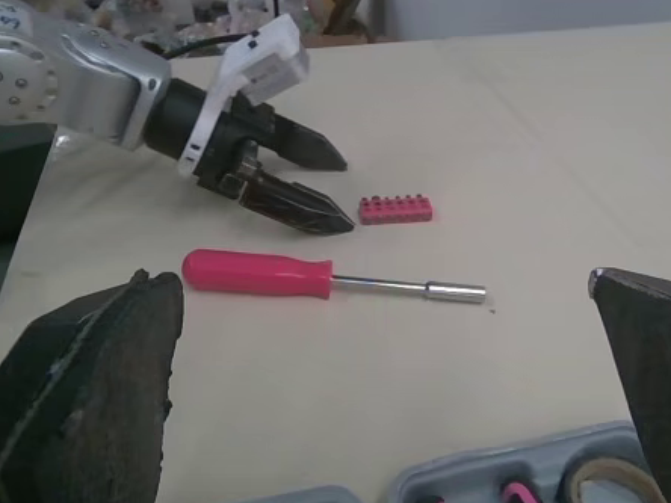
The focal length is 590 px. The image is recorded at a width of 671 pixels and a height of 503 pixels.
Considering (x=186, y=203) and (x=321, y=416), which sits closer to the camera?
(x=321, y=416)

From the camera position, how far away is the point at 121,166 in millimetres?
446

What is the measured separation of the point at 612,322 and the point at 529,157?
0.40 m

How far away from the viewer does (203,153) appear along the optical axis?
0.35 m

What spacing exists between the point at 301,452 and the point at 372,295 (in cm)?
10.8

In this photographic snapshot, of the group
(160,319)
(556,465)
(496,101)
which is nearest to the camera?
(160,319)

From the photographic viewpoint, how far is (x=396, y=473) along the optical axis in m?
0.26

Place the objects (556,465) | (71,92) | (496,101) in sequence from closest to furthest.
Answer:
(556,465)
(71,92)
(496,101)

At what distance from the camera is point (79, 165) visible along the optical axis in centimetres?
44.8

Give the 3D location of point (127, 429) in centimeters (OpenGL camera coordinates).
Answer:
(-2.6, -2.2, -7.5)

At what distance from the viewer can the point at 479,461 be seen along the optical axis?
243 mm

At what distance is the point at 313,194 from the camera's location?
1.244 feet

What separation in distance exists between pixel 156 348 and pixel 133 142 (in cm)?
30.0

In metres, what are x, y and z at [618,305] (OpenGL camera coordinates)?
(0.046, -0.009, -0.094)

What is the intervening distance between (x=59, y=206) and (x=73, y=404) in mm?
383

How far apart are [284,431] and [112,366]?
21.4 centimetres

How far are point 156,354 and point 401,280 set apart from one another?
0.897ft

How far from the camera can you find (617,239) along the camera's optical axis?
388mm

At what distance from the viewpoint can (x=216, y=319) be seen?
329mm

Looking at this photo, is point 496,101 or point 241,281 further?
point 496,101

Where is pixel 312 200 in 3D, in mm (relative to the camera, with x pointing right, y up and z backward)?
(-15, 33, -375)

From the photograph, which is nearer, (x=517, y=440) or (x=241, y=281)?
(x=517, y=440)

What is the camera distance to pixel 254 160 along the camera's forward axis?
36.2cm
